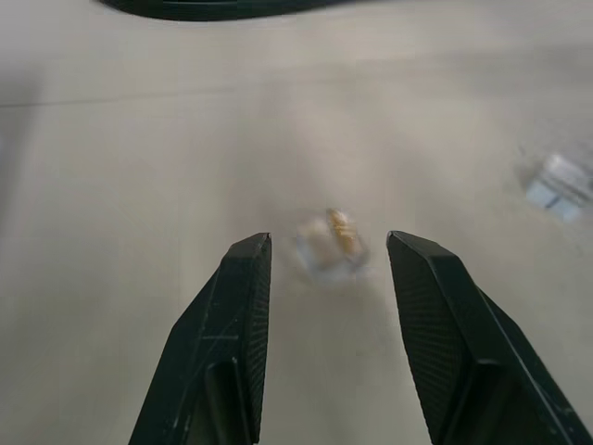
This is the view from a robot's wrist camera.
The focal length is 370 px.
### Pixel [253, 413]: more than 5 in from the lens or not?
nope

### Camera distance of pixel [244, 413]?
0.066 m

